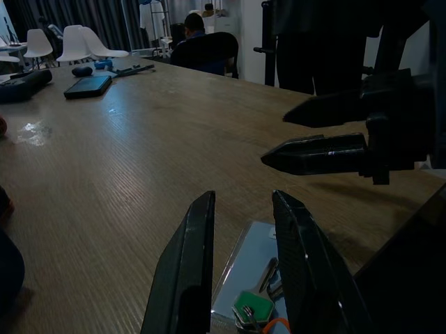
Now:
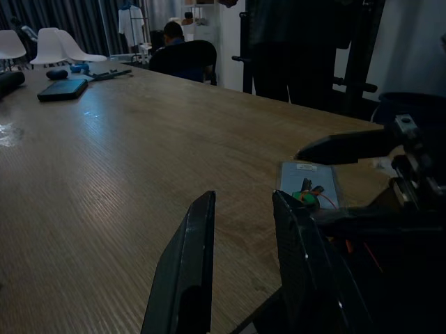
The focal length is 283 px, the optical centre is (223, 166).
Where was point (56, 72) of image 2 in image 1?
[81, 69]
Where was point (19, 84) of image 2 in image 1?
[46, 82]
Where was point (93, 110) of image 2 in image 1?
[117, 107]
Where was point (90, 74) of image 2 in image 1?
[114, 70]
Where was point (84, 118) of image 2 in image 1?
[109, 115]
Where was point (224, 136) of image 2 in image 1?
[251, 133]
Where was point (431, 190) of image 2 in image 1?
out of view
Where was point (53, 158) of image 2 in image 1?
[80, 157]
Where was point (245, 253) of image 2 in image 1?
hidden
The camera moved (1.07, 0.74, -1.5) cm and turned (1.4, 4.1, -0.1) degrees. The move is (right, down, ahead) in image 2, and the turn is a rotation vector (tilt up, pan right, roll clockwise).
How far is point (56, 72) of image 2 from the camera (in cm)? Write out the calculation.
Match in image 1: (81, 69)
Lens distortion: small
With the camera's turn undone = (81, 69) rotated by (-1.4, -4.1, 0.1) degrees = (56, 73)
Disparity in y = 73 − 72 = 1 px, too small to triangulate
Depth by eye ≈ 84.8 cm
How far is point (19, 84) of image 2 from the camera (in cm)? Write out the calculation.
Match in image 1: (46, 82)
Lens distortion: small
With the camera's turn undone = (46, 82) rotated by (-1.4, -4.1, 0.1) degrees = (18, 85)
Disparity in x = 18 − 19 = -1 px, too small to triangulate
Depth by eye ≈ 76.2 cm
